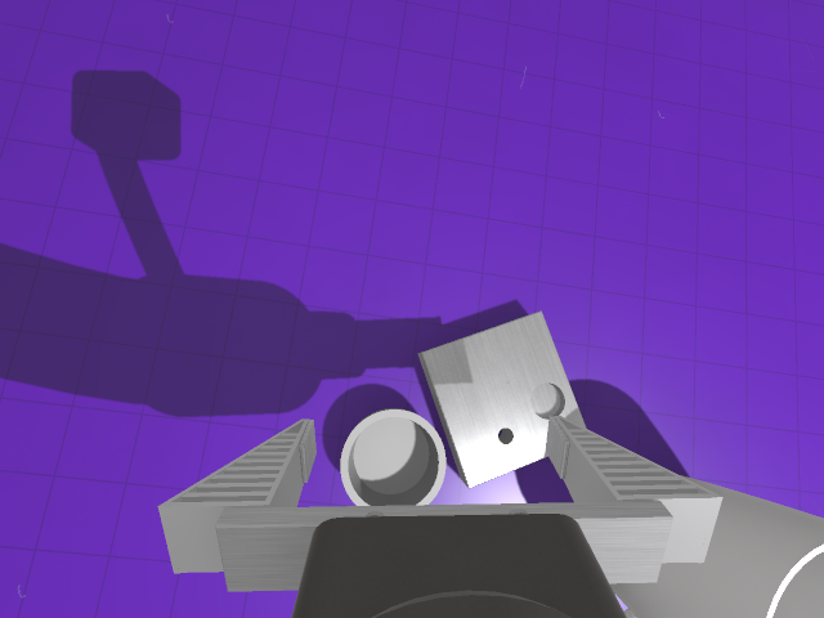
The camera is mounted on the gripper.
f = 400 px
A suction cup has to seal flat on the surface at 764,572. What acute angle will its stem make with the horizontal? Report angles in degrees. 0 degrees
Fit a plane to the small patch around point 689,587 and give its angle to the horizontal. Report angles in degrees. 89 degrees
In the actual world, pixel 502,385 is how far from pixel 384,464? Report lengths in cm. 7 centimetres
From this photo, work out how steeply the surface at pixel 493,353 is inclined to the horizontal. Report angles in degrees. 0 degrees
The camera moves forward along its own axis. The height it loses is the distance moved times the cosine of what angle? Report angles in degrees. 10 degrees
